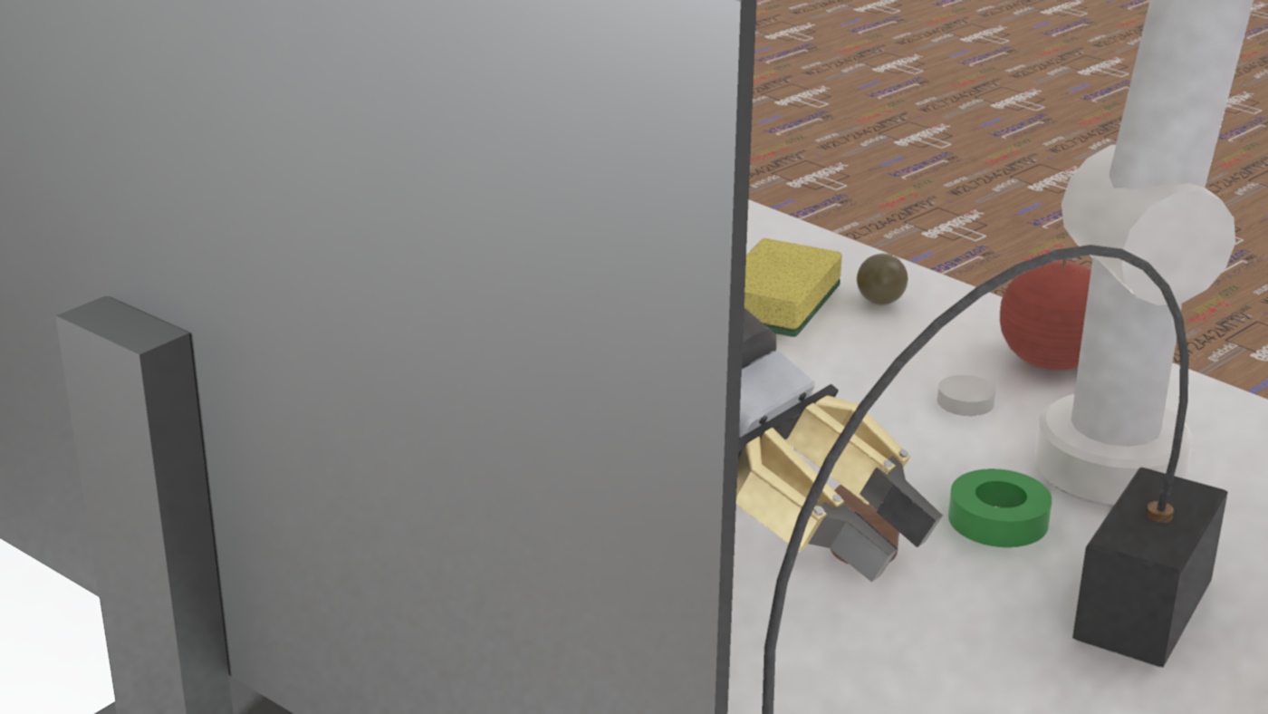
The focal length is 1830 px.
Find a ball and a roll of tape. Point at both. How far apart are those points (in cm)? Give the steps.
Ball: at (882, 279), depth ≈ 139.3 cm
Roll of tape: at (999, 522), depth ≈ 110.9 cm
Difference across the image ≈ 16.3 cm
Depth difference = 139.3 − 110.9 = 28.4 cm
Distance = √(difference across the image² + depth difference²) = √(16.3² + 28.4²) = 32.7 cm
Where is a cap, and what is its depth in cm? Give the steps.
Location: (965, 395)
Edge pixels: (937, 395), (994, 395)
Size in the image = 994 − 937 = 57 px
Real size ≈ 4.0 cm
Depth = focal length × real size / size in the image = 1830 × 4.0 / 57 = 128.4 cm
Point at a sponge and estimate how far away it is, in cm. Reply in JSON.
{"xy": [789, 283], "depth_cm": 138.4}
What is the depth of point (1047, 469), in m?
1.178
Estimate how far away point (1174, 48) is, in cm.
104.6
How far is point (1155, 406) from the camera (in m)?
1.150
